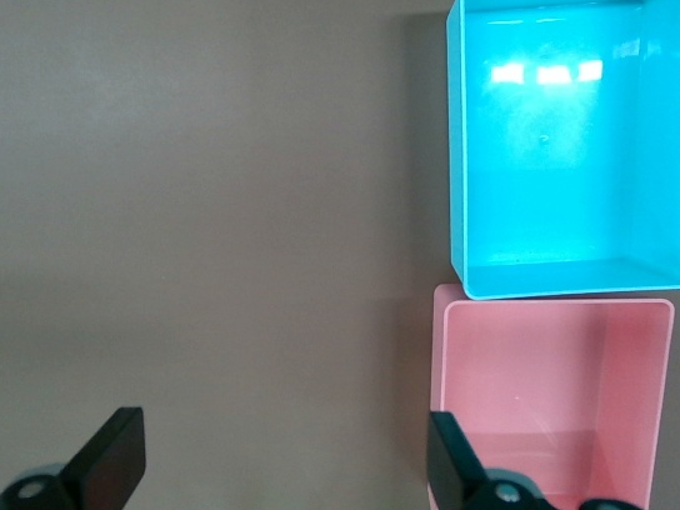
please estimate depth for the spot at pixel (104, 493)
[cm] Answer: 12.1 centimeters
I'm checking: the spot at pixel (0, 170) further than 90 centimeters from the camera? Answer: nope
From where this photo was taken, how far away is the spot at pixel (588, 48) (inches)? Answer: 21.9 inches
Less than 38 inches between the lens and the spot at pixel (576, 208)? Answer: yep
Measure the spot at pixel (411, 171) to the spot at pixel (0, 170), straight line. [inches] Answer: 19.9 inches
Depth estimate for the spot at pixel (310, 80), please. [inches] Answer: 22.0 inches
